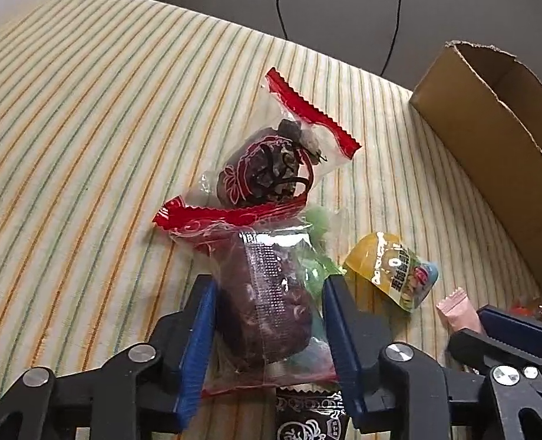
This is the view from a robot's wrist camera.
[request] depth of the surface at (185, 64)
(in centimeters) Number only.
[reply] 20.3
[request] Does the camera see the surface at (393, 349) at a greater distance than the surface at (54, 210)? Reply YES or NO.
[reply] NO
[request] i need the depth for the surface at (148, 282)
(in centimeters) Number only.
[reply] 12.8
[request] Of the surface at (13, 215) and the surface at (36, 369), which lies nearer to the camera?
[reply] surface at (36, 369)
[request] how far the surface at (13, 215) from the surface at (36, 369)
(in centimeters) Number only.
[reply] 8.1
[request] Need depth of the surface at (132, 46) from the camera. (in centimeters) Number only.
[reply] 19.7
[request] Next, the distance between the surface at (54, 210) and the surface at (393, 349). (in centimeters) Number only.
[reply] 13.1
